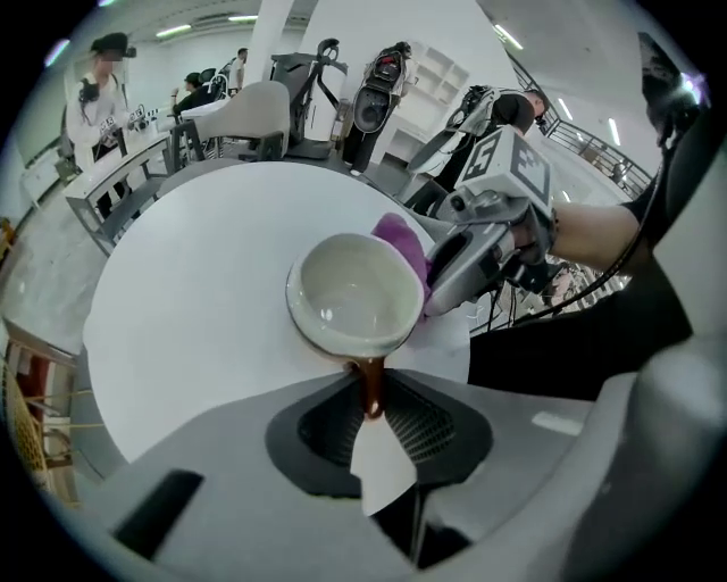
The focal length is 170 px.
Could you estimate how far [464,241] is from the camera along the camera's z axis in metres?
0.15

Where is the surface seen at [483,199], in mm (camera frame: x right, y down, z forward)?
(108, -83, 131)

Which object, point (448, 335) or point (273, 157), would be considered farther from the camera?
point (273, 157)

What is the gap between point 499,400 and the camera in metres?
0.05

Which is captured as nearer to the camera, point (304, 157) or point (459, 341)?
point (459, 341)

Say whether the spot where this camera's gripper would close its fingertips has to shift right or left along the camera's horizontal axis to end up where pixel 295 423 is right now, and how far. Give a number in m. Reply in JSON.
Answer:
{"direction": "left", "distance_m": 0.034}

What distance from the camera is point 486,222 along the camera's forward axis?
0.423 feet

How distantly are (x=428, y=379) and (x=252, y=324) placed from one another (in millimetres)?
145

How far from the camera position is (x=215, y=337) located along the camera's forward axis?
0.11 m

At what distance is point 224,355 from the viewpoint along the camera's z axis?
112 mm

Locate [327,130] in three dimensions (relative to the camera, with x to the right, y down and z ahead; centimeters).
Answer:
(-36.7, -146.5, 123.2)

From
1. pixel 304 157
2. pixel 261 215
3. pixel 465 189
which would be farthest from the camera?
pixel 304 157

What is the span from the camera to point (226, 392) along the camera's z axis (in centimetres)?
9.9

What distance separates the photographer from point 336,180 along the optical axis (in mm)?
291

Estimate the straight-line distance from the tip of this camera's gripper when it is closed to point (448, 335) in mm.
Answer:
133

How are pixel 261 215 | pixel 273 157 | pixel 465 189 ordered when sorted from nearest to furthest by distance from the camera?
pixel 465 189, pixel 261 215, pixel 273 157

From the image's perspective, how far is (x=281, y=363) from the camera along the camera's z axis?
0.13 m

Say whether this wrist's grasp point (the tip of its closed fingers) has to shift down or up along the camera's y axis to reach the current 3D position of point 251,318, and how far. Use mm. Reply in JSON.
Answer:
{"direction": "up", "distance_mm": 26}

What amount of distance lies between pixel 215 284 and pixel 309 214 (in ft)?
0.49

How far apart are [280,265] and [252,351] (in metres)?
0.09

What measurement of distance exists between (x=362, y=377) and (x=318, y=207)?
23.4cm

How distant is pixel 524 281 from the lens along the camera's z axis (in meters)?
0.14

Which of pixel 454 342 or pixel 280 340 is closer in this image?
pixel 280 340

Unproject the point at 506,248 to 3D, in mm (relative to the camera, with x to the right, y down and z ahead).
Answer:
(114, -33, 117)

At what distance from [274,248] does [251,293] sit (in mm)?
60

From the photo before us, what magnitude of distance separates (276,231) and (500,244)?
0.763 ft

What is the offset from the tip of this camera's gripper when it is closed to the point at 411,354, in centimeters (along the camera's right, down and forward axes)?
(3.9, 1.7, 6.3)
